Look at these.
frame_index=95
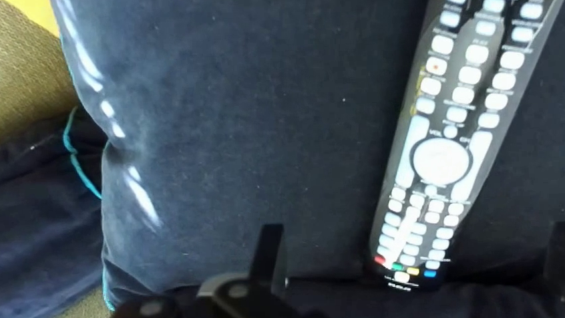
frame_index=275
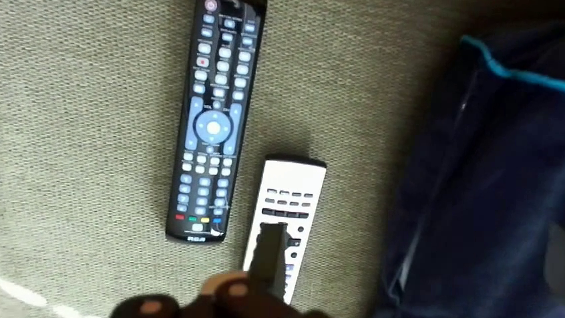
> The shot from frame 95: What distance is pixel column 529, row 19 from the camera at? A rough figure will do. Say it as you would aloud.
Eighteen centimetres.
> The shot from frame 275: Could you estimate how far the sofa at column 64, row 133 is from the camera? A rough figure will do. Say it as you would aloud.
Thirty-nine centimetres.
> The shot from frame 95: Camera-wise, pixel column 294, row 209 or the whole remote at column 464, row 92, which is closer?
The whole remote at column 464, row 92.
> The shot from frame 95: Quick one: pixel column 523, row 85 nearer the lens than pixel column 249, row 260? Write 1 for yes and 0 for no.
1
